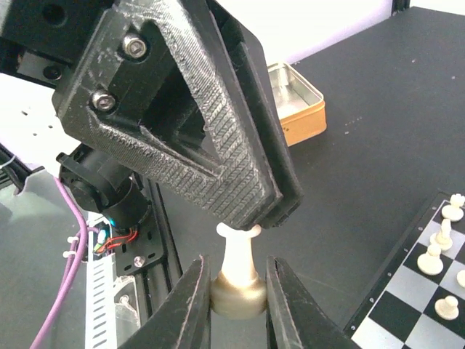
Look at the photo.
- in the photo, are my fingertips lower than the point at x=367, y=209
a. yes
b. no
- a. yes
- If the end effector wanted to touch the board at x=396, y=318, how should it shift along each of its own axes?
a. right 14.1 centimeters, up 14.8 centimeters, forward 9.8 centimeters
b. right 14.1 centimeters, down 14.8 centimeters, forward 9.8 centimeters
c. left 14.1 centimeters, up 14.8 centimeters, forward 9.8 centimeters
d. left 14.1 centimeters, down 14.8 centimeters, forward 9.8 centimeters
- b. right 14.1 centimeters, down 14.8 centimeters, forward 9.8 centimeters
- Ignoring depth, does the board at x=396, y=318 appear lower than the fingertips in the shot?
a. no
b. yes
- b. yes
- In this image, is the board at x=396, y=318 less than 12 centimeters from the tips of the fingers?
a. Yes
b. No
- b. No
